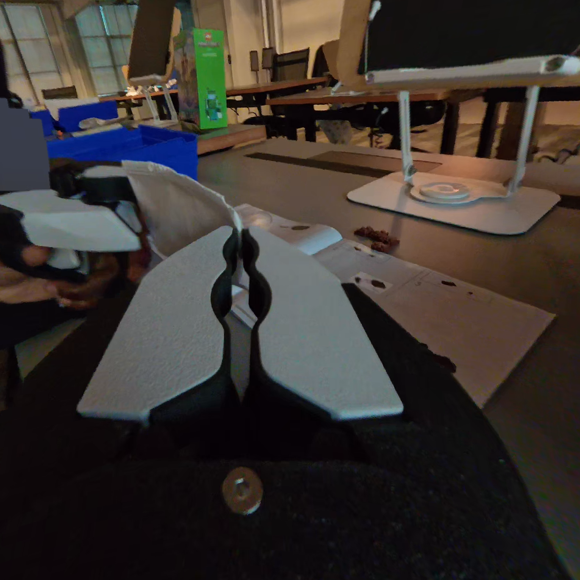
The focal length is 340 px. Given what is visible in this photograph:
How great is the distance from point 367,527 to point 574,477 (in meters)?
0.193

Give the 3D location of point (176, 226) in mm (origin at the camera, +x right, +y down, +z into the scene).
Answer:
(-59, -34, 165)

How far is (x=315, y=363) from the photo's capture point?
0.076 meters

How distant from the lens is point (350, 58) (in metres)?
0.462

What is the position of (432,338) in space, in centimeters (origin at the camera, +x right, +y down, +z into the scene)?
(10.0, 3.1, 27.1)

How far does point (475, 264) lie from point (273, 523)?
1.169ft

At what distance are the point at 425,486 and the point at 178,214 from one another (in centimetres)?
14.3

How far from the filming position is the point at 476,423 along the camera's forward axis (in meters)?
0.070

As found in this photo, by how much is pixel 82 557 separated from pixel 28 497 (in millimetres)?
15

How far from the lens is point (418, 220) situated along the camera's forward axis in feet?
1.458

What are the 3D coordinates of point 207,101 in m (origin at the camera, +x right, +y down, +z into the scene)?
(-0.250, -0.570, 0.931)

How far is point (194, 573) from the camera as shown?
45 millimetres

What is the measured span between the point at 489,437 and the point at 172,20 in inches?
55.77

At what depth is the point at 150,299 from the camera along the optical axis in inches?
3.35

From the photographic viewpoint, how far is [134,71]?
1.173 meters

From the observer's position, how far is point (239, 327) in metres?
0.284

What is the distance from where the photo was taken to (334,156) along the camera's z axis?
74.3 centimetres
